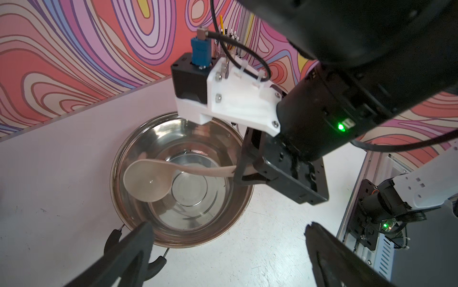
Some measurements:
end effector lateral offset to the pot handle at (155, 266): Left 9.9 centimeters.
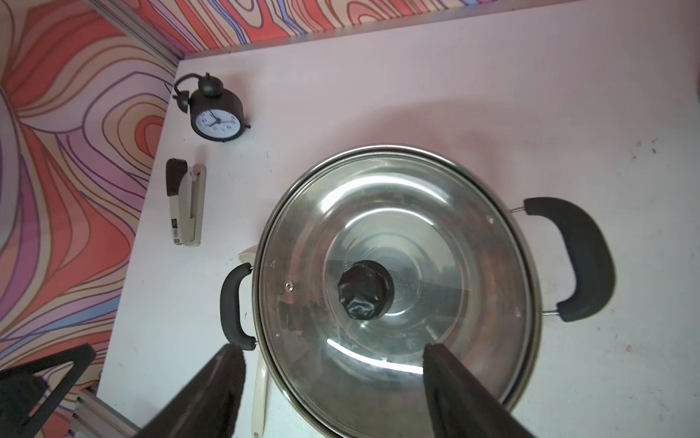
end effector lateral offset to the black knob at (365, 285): Right 1.8 centimeters.
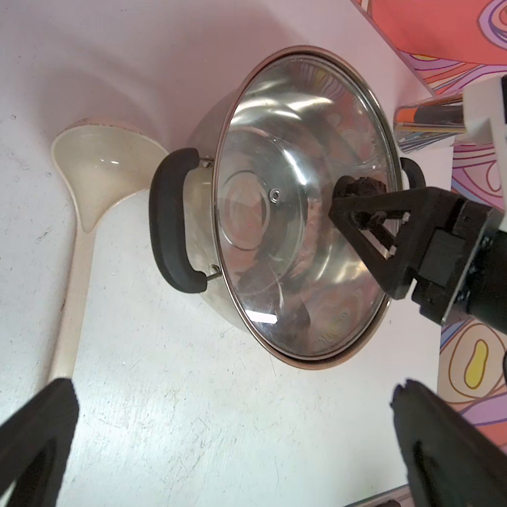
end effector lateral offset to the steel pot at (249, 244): Right 1.6 centimeters.
